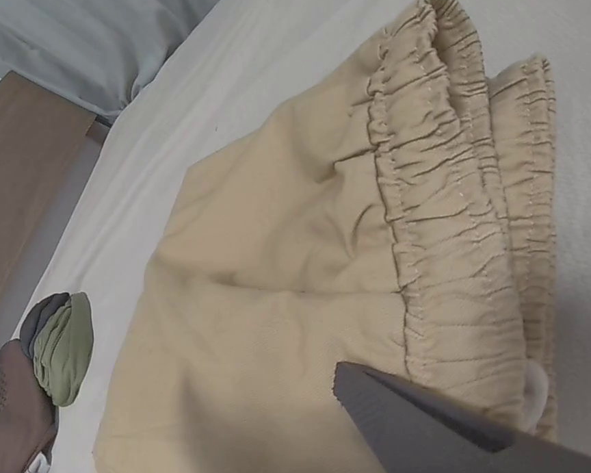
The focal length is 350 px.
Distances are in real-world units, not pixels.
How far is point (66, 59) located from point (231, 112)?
102.4cm

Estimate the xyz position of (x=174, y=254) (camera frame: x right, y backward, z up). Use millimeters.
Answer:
(-74, -213, -12)

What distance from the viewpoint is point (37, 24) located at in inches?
32.67

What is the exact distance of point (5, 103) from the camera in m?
0.877

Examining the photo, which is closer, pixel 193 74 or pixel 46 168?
pixel 193 74

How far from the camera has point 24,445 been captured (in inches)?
11.60

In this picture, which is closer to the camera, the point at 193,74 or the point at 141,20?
the point at 193,74

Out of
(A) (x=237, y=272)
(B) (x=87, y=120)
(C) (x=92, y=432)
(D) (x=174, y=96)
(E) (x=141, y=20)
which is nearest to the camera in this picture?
(A) (x=237, y=272)

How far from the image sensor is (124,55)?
3.207ft

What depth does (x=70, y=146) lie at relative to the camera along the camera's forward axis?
1021 millimetres

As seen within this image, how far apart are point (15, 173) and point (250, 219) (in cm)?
107.9

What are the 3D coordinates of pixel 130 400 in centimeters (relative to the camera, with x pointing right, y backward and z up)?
(-8.6, -17.8, -9.6)

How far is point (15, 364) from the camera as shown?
377mm

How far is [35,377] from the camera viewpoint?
14.05 inches

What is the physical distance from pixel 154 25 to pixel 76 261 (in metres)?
0.767

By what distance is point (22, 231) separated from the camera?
814mm

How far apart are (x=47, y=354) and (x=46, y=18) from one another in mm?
1109

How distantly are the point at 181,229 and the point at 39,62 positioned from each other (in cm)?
125.1

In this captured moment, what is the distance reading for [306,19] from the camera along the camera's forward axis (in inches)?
13.34

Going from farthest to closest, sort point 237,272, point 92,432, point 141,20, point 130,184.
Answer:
point 141,20 → point 130,184 → point 92,432 → point 237,272

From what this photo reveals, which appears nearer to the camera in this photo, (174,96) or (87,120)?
(174,96)

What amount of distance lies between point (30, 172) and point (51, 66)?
17.02 inches

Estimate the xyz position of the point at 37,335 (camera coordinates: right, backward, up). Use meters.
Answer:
(-0.338, -0.391, -0.148)
